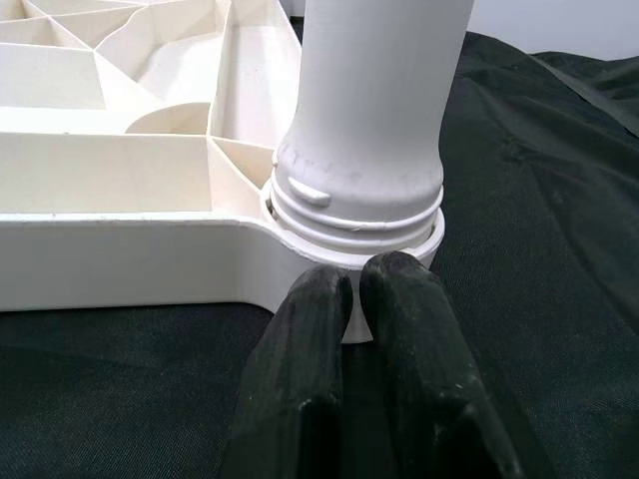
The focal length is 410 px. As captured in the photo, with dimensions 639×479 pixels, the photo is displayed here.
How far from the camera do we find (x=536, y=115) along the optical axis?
11.53 inches

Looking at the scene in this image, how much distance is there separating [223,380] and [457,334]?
0.07 meters

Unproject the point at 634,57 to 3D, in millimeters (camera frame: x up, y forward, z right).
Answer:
(190, 430, 338)

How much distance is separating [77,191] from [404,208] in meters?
0.11

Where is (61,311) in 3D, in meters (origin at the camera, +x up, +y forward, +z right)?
(-0.023, 0.120, -0.077)

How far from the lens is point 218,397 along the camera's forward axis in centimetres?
10.5

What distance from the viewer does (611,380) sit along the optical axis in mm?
120

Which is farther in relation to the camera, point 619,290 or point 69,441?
point 619,290

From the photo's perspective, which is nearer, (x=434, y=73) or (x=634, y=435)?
(x=434, y=73)

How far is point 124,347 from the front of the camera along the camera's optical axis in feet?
0.37

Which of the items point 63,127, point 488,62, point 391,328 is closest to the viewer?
point 391,328

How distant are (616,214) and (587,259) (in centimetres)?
5.3

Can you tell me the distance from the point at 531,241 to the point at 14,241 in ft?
0.59

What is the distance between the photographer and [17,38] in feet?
0.81

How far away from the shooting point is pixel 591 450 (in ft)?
0.34

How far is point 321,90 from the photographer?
0.09m

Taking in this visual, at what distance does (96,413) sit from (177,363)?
0.02m

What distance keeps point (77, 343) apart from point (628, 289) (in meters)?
0.19

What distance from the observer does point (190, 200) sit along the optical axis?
146mm

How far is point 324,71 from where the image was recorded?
0.269 ft

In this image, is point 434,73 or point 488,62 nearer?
point 434,73

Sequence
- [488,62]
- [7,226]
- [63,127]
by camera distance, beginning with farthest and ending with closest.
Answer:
1. [488,62]
2. [63,127]
3. [7,226]

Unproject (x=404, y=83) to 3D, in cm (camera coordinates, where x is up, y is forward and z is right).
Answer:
(3.1, 8.2, 1.7)
